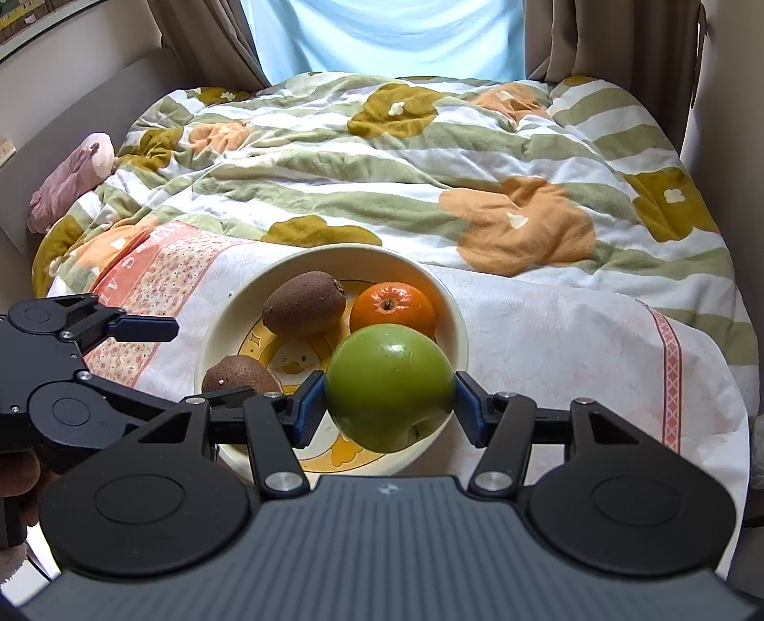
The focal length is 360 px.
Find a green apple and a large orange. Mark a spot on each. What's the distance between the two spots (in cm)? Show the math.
Green apple: pixel (388, 389), depth ≈ 11.1 cm
Large orange: pixel (386, 303), depth ≈ 22.5 cm
Difference across the image ≈ 2.4 cm
Depth difference = 22.5 - 11.1 = 11.4 cm
Straight-line distance = √(difference across the image² + depth difference²) = √(2.4² + 11.4²) = 11.6 cm
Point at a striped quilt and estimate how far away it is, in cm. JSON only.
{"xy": [534, 182], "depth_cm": 61.3}
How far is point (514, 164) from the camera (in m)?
0.636
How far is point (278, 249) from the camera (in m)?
0.376
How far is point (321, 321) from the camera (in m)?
0.255
